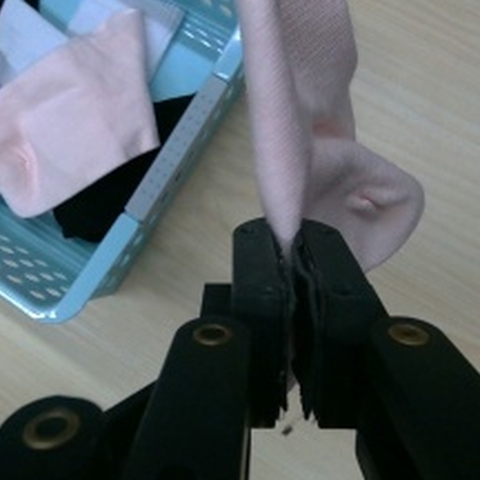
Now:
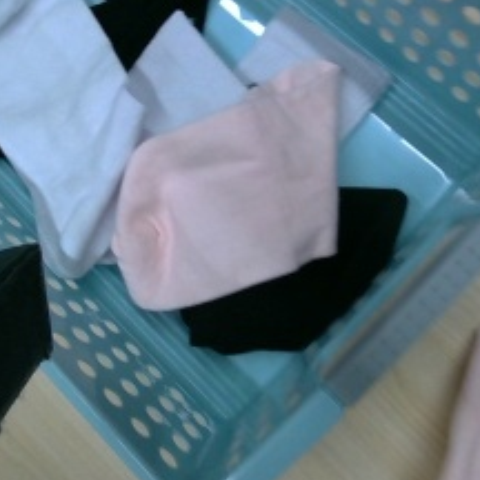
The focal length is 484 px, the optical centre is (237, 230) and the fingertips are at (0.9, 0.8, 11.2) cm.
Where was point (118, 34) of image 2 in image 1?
out of view
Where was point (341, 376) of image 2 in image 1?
[133, 201]
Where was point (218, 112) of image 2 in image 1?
[45, 56]
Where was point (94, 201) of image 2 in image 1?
out of view
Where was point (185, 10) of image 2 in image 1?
out of view
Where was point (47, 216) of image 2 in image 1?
out of view
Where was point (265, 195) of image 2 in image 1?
[91, 110]
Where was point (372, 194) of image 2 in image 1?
[181, 99]
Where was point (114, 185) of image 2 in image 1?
out of view
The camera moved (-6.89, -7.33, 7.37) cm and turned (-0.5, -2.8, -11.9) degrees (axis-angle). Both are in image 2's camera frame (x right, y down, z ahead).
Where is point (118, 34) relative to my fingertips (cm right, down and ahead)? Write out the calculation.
Same point in image 1: out of view, so can't triangulate
Depth ≈ 26.1 cm
Right of the camera = (x − centre x) × depth ÷ focal length = (118 − 237) × 26.1 ÷ 484 = -6.4 cm
Down from the camera = (y − centre y) × depth ÷ focal length = (34 − 230) × 26.1 ÷ 484 = -10.6 cm
Offset = (right, down, depth) − fingertips = (-6.4, -10.6, 26.1) − (0.9, 0.8, 11.2) = (-7.3, -11.4, 14.9) cm
Between the fingers? no
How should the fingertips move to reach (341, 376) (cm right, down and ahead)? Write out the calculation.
Same point in image 1: (133, 201)
Lens distortion: small
Without the rotation = (133, 201) rotated by (0.5, 2.8, 11.9) degrees = (166, 179)
Parallax in y = 179 − 376 = -197 px
Pixels from centre = 179 − 230 = -51 px
Depth = (focal length × move down − pixels from centre × move ahead) ÷ parallax = (484 × (-7.33) − (-51) × 7.37) ÷ (-197) = (-3547.72 − (-375.87)) ÷ (-197) = -3171.85 ÷ (-197) = 16.1 cm
Right of the camera = (x − centre x) × depth ÷ focal length = (341 − 237) × 16.1 ÷ 484 = 3.5 cm
Down from the camera = (y − centre y) × depth ÷ focal length = (376 − 230) × 16.1 ÷ 484 = 4.9 cm
Offset = (right, down, depth) − fingertips = (3.5, 4.9, 16.1) − (0.9, 0.8, 11.2) = (2.6, 4.1, 4.9) cm
Between the fingers? no
